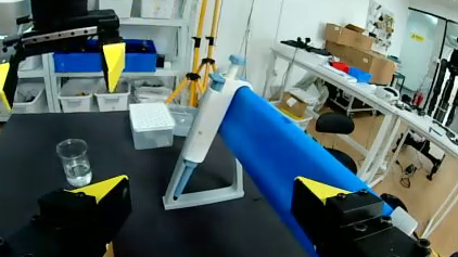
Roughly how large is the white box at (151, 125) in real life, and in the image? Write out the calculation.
Real span ≈ 10.6 cm
Edges: (131, 127), (173, 124)
Span in pixels = √((173 - 131)² + (127 - 124)²) = 42 px
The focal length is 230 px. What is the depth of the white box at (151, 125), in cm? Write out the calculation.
Depth = focal length · real span / span in pixels = 230 · 10.6 / 42 = 58.0 cm
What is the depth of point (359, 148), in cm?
177.8
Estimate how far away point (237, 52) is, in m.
2.624
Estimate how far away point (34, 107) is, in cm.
144.3
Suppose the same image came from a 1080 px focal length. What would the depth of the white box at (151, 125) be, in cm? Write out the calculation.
Depth = focal length · real span / span in pixels = 1080 · 10.6 / 42 = 272.6 cm
